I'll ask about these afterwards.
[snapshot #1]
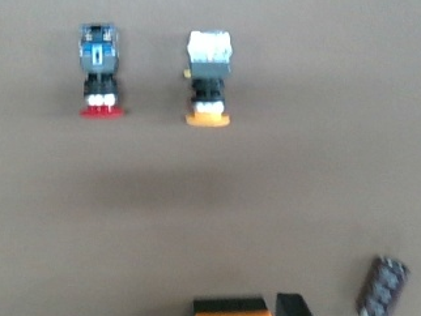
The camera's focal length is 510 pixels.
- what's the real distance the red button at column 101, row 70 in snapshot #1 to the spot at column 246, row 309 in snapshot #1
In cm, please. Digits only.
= 26.5
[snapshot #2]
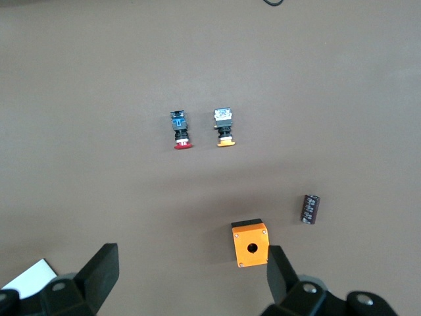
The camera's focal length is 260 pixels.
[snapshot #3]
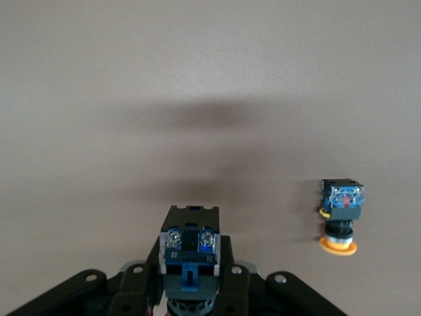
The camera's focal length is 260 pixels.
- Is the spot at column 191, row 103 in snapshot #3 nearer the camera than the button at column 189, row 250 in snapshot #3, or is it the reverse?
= button at column 189, row 250 in snapshot #3
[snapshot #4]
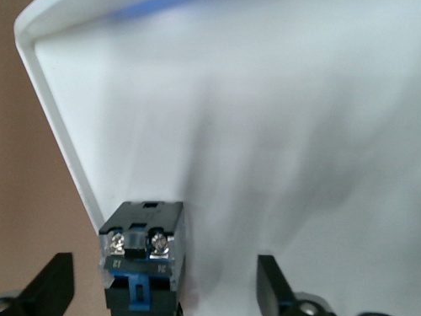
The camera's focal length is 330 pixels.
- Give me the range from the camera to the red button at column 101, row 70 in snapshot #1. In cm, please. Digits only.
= 41.1
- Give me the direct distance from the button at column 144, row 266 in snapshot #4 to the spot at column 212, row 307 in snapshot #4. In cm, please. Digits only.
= 7.1
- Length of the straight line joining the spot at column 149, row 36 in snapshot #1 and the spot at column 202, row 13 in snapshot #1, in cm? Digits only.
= 5.1
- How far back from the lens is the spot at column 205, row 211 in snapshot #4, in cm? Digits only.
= 16.5
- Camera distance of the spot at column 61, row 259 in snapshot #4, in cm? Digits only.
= 13.8
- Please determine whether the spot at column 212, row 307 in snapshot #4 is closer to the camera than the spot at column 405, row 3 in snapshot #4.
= no
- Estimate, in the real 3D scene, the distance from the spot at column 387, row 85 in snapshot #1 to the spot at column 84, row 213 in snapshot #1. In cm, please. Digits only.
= 30.7
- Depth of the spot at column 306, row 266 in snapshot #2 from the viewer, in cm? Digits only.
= 60.7
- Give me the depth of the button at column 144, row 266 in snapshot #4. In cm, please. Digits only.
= 13.1
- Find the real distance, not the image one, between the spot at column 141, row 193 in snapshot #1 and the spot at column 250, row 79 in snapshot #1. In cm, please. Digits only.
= 14.8
